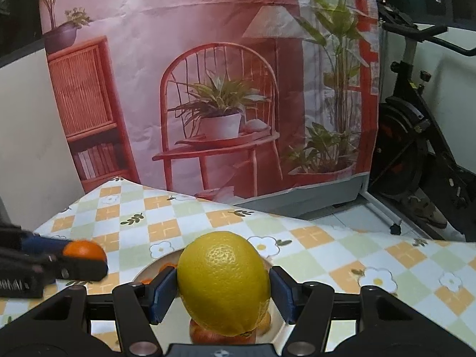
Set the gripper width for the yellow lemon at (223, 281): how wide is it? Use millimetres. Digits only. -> 45
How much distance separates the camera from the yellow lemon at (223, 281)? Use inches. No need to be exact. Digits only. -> 5
